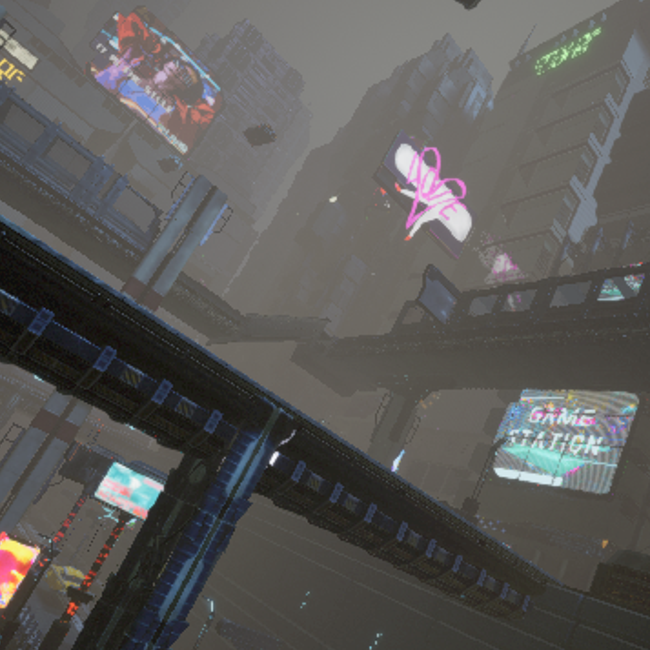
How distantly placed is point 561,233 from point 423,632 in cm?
4714

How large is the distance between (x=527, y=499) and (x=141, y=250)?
28.5 metres

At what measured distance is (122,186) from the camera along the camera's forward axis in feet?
124

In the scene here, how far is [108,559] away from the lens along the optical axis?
173 feet

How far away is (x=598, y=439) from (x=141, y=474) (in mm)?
26398

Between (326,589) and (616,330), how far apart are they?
61.9ft

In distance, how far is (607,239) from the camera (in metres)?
45.8

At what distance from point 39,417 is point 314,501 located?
23.3 meters

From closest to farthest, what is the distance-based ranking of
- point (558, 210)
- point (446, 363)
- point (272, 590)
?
point (272, 590), point (446, 363), point (558, 210)

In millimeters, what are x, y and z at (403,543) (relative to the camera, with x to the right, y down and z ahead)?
(2375, 6603, 16668)

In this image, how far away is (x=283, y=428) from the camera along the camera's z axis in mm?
14557

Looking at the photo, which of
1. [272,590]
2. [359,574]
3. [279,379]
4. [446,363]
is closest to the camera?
[359,574]

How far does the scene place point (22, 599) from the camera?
2402 cm

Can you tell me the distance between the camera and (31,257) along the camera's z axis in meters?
12.0

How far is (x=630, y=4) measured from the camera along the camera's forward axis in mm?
72432

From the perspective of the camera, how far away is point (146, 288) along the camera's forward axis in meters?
36.7

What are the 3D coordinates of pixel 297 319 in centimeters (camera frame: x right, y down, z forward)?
(-181, -14, 4399)

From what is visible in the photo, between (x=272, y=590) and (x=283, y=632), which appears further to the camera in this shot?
(x=272, y=590)

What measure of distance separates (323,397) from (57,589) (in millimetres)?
42963

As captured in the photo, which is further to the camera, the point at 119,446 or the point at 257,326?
the point at 119,446

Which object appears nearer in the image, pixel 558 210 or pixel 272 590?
pixel 272 590

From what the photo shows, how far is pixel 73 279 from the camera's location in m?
13.0

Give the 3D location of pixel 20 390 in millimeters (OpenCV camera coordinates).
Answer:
(-28847, 6767, 59073)
